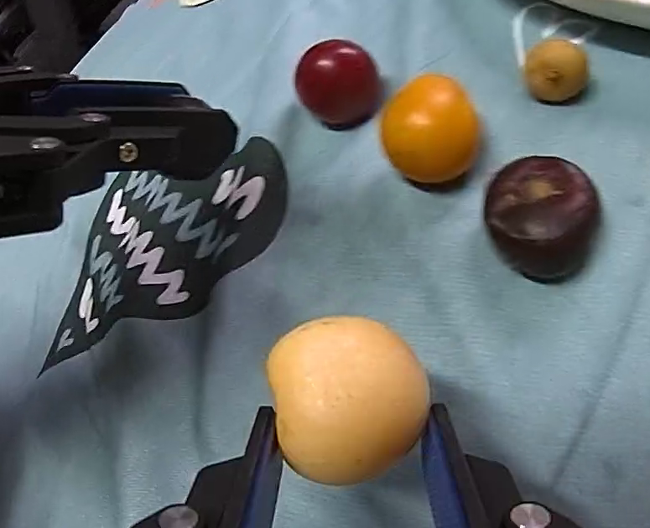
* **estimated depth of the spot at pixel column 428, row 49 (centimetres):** 22.8
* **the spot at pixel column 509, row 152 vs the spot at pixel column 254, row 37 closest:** spot at pixel column 509, row 152
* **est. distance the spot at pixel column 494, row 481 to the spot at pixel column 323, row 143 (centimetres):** 17.5
